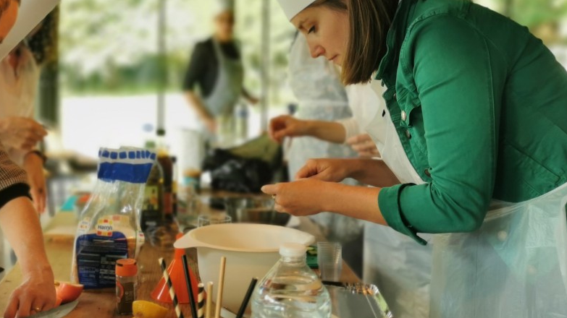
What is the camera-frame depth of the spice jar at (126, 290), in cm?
164.5
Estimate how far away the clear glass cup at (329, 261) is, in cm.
193.2
